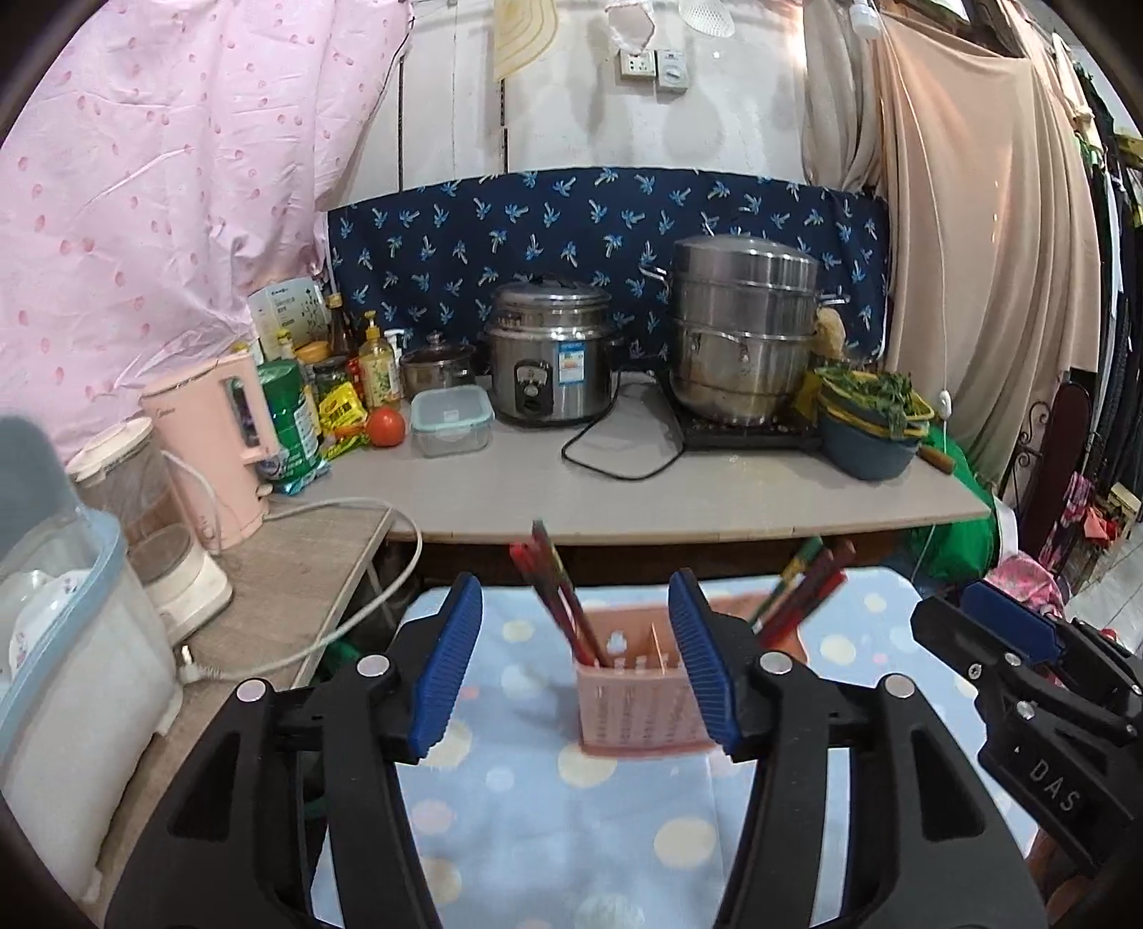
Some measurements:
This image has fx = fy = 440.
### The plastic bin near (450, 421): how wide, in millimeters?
about 147 millimeters

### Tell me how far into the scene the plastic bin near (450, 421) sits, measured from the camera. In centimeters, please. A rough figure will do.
about 73 centimeters

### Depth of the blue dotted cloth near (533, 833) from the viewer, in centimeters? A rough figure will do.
about 26 centimeters

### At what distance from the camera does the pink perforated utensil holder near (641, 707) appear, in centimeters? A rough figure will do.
about 28 centimeters

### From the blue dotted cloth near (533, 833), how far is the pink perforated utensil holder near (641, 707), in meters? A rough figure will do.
about 0.15 meters

